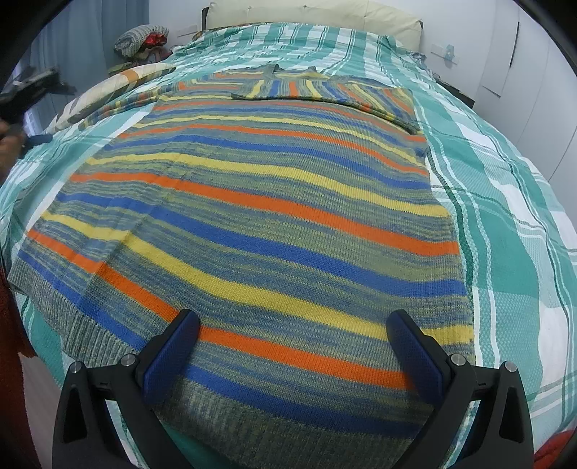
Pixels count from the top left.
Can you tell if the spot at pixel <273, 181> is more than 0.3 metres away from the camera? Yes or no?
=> No
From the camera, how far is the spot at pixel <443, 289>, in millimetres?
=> About 97 millimetres.
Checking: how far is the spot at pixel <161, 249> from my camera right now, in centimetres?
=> The camera is 10.2 centimetres from the spot at pixel <161, 249>.
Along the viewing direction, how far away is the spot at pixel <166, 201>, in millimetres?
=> That's 120 millimetres.
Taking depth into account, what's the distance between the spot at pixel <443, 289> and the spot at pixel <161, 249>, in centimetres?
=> Around 15.0 centimetres, point to point.
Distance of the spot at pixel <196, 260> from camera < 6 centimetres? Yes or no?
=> No
